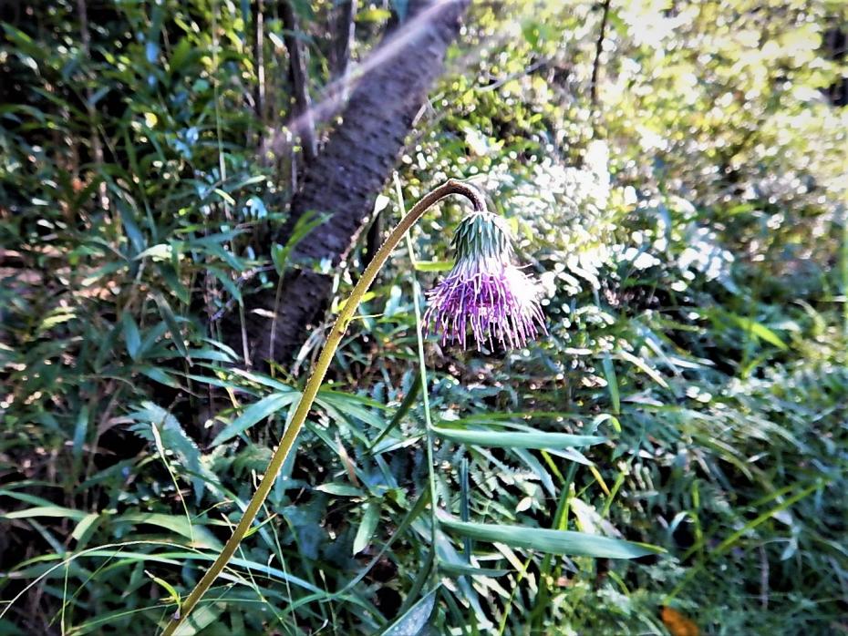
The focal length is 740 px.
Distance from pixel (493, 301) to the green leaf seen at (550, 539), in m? Just about 0.077m.
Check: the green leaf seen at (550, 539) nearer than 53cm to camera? Yes
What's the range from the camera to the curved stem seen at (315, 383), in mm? 221mm or so.
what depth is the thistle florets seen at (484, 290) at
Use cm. Roughly 24.2cm from the viewpoint.
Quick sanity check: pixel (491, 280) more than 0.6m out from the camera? No
